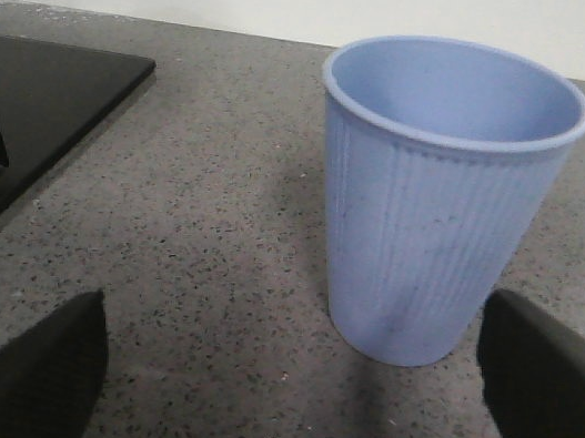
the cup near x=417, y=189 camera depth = 6.0 inches.
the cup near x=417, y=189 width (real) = 2.6 inches.
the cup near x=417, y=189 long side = 4.3 inches.
